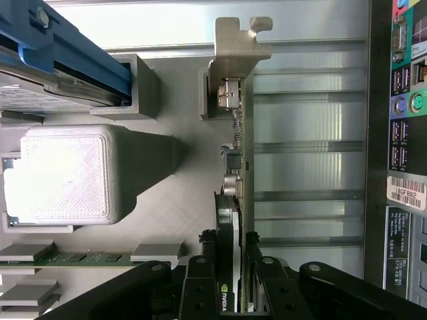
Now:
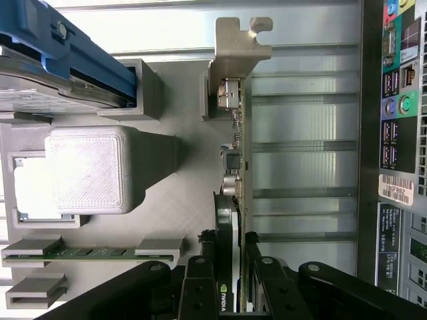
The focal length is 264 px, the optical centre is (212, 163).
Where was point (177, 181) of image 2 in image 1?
[175, 183]
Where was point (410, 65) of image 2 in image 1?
[422, 61]
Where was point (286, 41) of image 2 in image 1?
[289, 37]
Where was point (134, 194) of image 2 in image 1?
[122, 202]
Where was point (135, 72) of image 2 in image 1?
[130, 68]
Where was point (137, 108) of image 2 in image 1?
[132, 106]
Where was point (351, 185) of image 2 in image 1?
[358, 188]
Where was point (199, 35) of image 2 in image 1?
[199, 30]
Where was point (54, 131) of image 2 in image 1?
[31, 131]
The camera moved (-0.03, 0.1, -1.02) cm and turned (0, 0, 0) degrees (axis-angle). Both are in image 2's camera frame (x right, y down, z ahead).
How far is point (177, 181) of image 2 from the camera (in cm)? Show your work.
Match in image 1: (175, 183)
Lens distortion: small
Corrected for the turn = (175, 183) rotated by (0, 0, 0) degrees = (175, 183)
Shift in x = 175 - 177 = -2 px, too small to triangulate
Estimated depth ≈ 22.3 cm
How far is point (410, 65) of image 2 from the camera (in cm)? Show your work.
Match in image 1: (422, 61)
Lens distortion: small
Corrected for the turn = (422, 61) rotated by (0, 0, 0) degrees = (422, 61)
Shift in x = 422 - 410 = 12 px
Pixels from centre = 422 - 212 = 210 px
Depth = (focal length · move right - pixels from centre · move ahead) / shift = (264 · (-0.03) - 210 · (-1.02)) / 12 = (-7.92 - (-214.2)) / 12 = 206.28 / 12 = 17.2 cm
